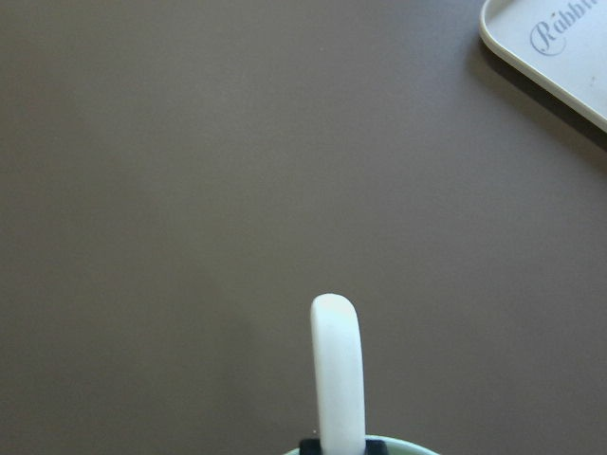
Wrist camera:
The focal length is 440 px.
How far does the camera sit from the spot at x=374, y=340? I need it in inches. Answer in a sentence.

Along the camera's viewing axis, the spot at x=374, y=340 is 9.5 inches out.

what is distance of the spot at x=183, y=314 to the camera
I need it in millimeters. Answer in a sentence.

From the lens, the spot at x=183, y=314 is about 250 millimeters away.

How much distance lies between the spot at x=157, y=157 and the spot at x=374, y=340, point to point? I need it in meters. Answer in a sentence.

Between the spot at x=157, y=157 and the spot at x=374, y=340, the distance is 0.180 meters.

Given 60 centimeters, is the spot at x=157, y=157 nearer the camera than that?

Yes

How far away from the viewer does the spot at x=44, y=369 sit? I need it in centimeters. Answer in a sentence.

The spot at x=44, y=369 appears at a camera distance of 24.2 centimeters.

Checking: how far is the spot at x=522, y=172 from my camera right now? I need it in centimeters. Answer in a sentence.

The camera is separated from the spot at x=522, y=172 by 27.6 centimeters.

